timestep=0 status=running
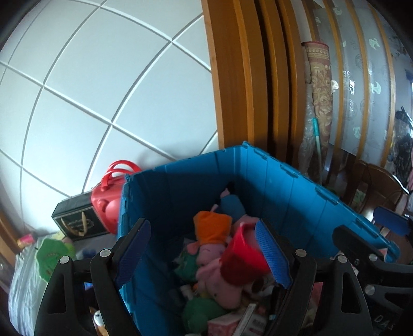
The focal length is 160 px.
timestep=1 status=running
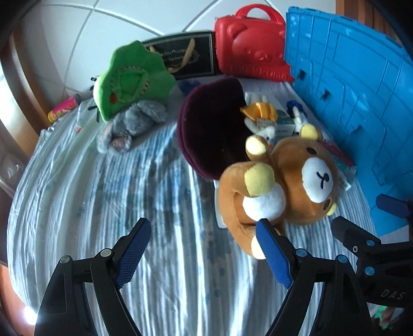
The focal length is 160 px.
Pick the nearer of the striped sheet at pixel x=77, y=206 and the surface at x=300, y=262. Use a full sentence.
Comparing the striped sheet at pixel x=77, y=206 with the surface at x=300, y=262, the nearer to the camera is the surface at x=300, y=262.

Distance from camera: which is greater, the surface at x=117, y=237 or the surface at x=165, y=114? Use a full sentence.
As for the surface at x=117, y=237 and the surface at x=165, y=114, the farther away is the surface at x=165, y=114.

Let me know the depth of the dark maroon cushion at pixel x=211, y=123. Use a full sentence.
Looking through the camera, the dark maroon cushion at pixel x=211, y=123 is about 0.236 m away.

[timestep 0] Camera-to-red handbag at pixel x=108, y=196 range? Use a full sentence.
The distance between the lens and the red handbag at pixel x=108, y=196 is 0.496 m.

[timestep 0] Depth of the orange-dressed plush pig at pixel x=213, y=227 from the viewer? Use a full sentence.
The estimated depth of the orange-dressed plush pig at pixel x=213, y=227 from the camera is 0.434 m.

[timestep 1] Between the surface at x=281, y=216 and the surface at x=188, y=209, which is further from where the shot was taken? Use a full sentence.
Of the surface at x=188, y=209 and the surface at x=281, y=216, the one farther from the camera is the surface at x=188, y=209.

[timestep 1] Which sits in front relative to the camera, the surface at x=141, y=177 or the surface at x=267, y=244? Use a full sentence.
Between the surface at x=267, y=244 and the surface at x=141, y=177, the nearer to the camera turns out to be the surface at x=267, y=244.

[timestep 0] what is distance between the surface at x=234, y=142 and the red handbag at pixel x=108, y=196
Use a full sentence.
The surface at x=234, y=142 and the red handbag at pixel x=108, y=196 sit about 0.546 m from each other.

